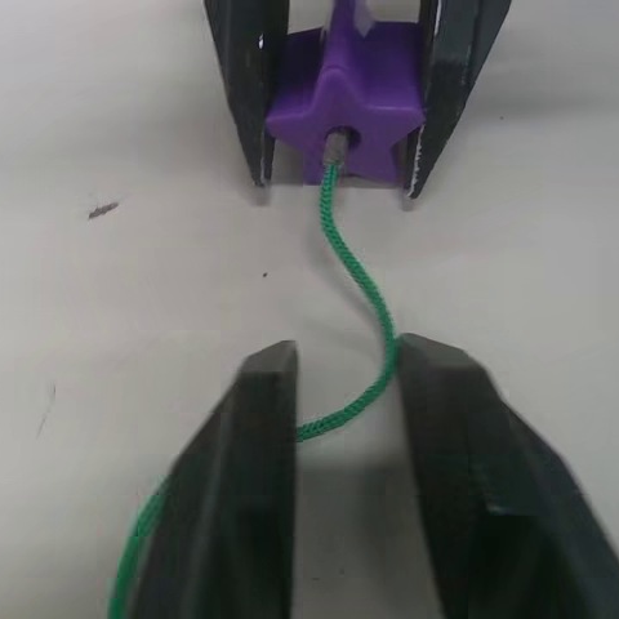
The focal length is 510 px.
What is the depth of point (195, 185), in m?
0.124
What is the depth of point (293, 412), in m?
0.083
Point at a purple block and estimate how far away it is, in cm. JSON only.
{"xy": [356, 80], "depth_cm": 9.7}
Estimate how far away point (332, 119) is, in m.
0.101
